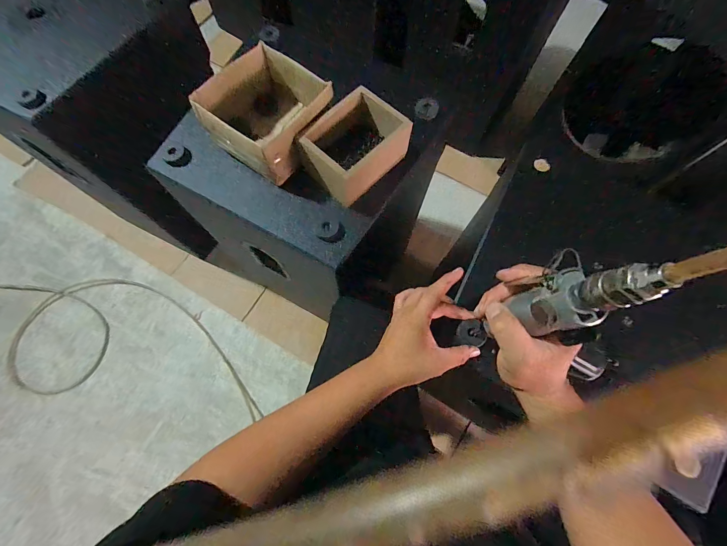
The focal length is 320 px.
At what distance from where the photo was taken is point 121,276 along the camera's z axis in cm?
109.8

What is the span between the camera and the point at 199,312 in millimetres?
1119

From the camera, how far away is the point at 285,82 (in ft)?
1.735

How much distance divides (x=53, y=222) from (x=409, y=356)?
136.8 cm

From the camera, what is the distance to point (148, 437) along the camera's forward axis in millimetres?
943

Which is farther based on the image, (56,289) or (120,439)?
(56,289)

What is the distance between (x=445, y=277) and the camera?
0.408 meters

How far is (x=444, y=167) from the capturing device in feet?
4.470

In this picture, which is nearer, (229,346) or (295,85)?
(295,85)

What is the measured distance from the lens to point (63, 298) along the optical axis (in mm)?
1072

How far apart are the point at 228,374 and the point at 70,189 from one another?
33.55 inches

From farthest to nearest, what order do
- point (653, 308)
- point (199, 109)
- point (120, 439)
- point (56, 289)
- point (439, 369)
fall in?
point (56, 289) > point (120, 439) > point (653, 308) > point (199, 109) > point (439, 369)

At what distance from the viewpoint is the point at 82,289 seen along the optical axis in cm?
109.5

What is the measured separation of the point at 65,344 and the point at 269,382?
661 mm

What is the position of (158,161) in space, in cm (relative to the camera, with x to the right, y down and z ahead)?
(-32.9, -17.9, 51.7)

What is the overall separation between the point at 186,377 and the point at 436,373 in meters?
0.938

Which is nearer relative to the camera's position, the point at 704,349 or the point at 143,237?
the point at 704,349

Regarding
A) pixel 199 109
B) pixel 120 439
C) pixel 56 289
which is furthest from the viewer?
pixel 56 289

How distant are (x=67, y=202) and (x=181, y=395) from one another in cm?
78.4

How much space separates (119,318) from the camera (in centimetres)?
108.0

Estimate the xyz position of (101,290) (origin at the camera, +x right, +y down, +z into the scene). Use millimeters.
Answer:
(-894, 59, 1098)

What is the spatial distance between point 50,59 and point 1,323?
2.836 feet

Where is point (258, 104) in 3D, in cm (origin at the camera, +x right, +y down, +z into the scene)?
(-18.0, -28.9, 55.0)
